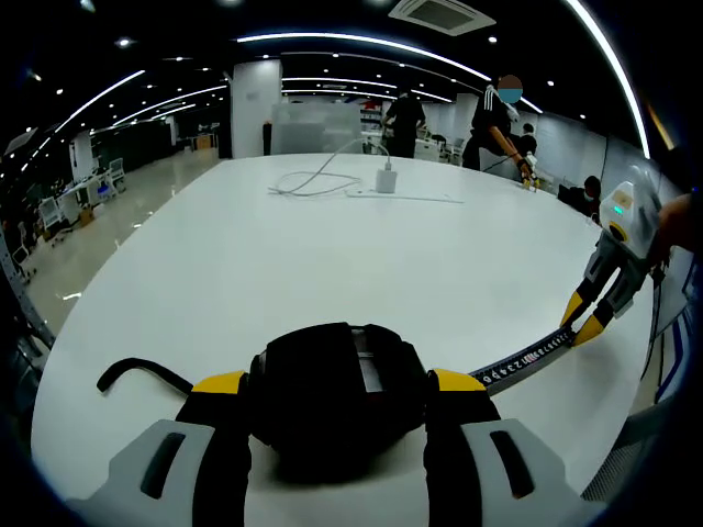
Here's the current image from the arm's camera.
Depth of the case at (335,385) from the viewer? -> 6.8 centimeters
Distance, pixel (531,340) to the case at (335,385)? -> 23.0 centimeters
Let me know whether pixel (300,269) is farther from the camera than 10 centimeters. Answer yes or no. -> Yes
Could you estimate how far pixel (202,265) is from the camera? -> 24.6 centimeters
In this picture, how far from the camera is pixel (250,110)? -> 349.6 centimeters
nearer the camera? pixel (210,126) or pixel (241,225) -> Pixel (241,225)
